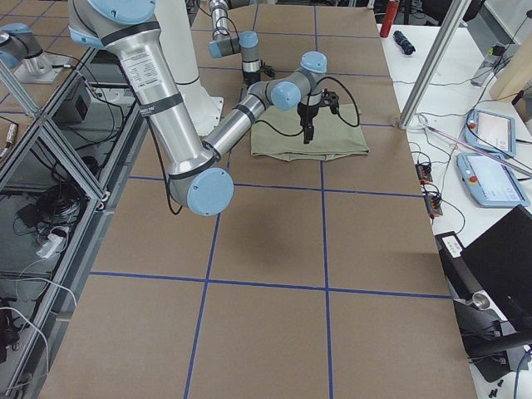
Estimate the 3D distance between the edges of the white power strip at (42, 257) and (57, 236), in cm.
16.0
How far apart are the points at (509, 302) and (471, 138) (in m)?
0.897
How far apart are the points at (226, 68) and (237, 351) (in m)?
1.431
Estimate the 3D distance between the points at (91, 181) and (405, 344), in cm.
199.5
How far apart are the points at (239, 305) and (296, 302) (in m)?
0.181
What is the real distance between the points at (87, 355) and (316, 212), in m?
0.866
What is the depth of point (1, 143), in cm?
141.0
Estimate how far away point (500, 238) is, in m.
0.853
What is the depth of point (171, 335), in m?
0.927
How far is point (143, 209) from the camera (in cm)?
118.4
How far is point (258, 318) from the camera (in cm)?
95.4
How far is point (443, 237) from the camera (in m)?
1.157
